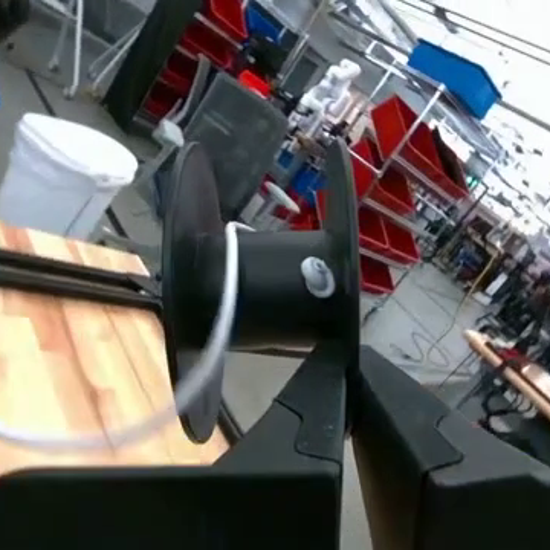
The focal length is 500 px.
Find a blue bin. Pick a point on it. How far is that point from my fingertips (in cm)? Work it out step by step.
Where the fingertips would meet: pixel (348, 362), depth ≈ 10.9 cm
Blue bin: pixel (462, 75), depth ≈ 294.0 cm
Forward = object depth − fingertip depth = 294.0 − 10.9 = 283.1 cm
Right of the fingertips ≈ 95.5 cm
Down from the fingertips ≈ -122.3 cm
Total distance = √(forward² + right² + down²) = √(283.1² + 95.5² + (-122.3)²) = 322.8 cm
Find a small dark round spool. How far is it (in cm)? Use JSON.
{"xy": [286, 312], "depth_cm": 11.0}
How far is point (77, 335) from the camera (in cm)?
70.9
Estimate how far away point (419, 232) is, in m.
3.91
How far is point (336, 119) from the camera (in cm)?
357.8
